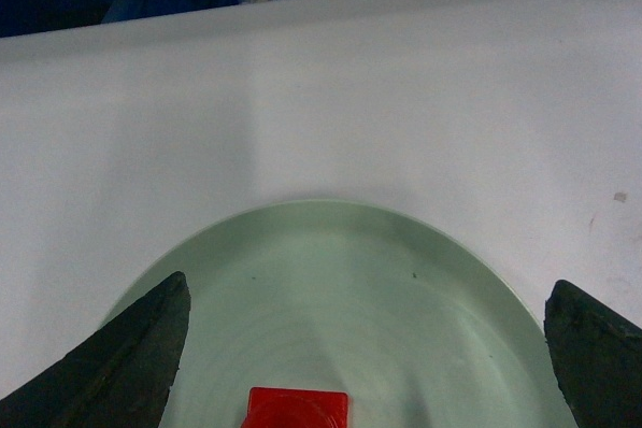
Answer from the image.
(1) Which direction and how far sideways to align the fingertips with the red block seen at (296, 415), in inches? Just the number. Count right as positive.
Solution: -0.7
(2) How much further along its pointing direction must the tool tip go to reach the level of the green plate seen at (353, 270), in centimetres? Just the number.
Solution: 6.6
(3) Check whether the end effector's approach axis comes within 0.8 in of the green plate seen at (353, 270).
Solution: No.
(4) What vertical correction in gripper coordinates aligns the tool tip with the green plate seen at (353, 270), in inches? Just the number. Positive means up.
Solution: -1.9
